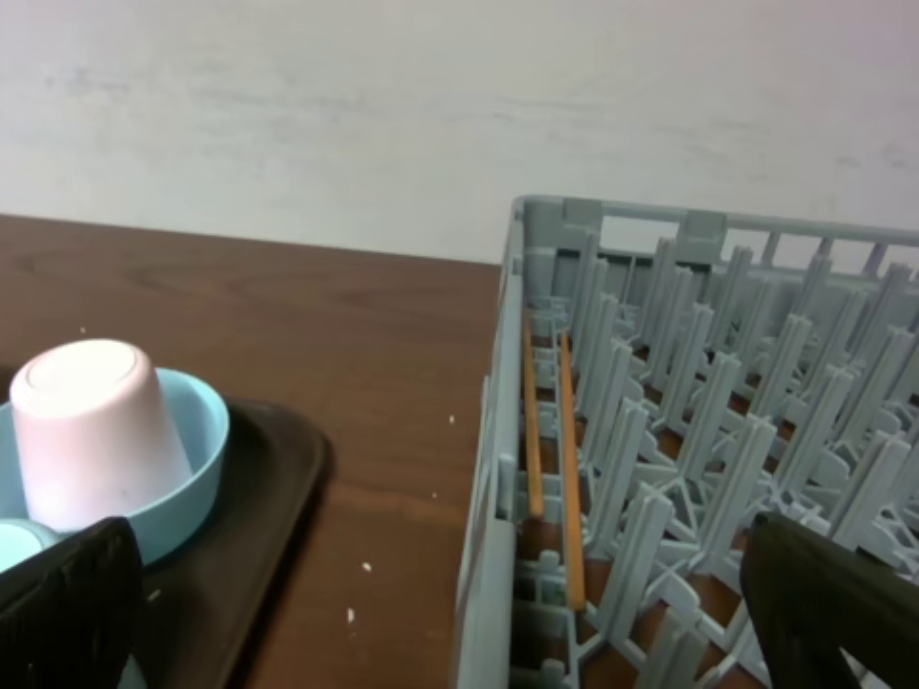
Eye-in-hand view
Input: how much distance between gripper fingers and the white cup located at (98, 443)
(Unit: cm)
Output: 20.7 centimetres.
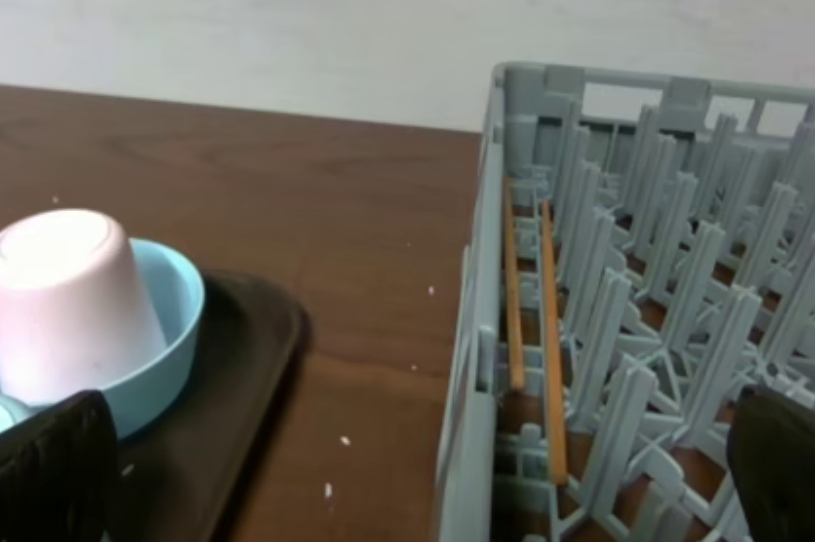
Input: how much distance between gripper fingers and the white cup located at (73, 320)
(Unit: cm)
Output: 20.8 centimetres.
